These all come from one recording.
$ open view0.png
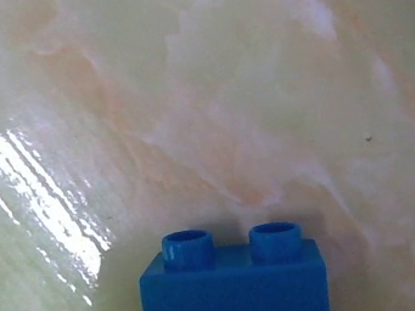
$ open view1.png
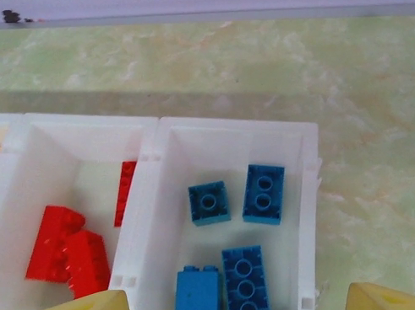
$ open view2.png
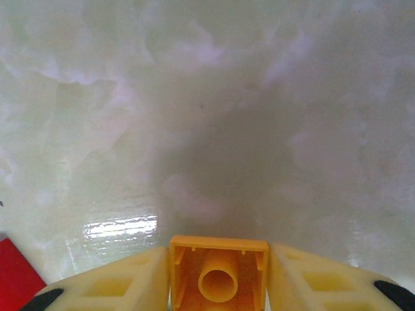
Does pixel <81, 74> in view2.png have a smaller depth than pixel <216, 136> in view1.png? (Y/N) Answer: Y
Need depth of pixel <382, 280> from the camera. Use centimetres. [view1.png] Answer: around 25.1 cm
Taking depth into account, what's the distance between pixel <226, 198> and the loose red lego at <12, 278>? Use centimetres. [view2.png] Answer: around 10.0 cm
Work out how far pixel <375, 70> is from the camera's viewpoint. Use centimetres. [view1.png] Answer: around 33.3 cm
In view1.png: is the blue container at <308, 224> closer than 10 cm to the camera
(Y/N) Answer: N
